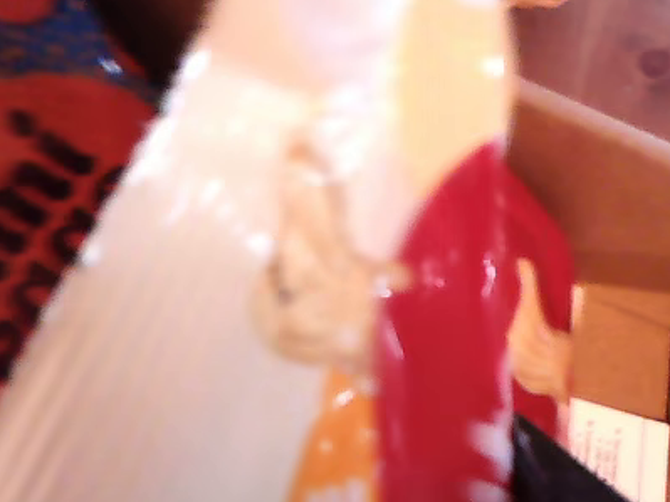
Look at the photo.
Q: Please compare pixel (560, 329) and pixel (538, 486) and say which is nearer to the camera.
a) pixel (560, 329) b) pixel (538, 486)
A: b
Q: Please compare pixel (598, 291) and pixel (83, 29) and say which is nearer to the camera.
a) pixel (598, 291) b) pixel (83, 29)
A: b
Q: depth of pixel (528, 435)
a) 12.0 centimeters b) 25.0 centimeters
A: a
